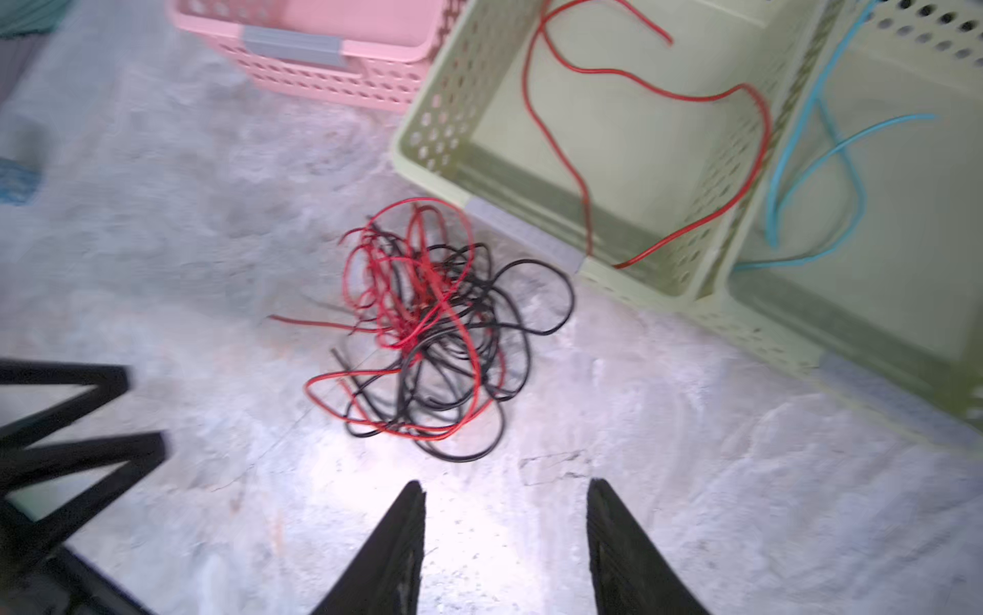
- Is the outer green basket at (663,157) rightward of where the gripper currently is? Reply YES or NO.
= YES.
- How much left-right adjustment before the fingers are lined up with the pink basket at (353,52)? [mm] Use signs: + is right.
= -102
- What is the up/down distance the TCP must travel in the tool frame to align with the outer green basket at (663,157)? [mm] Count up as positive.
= 59
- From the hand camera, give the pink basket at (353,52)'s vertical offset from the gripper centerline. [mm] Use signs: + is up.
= 125
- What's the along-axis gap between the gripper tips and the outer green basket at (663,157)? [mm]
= 249
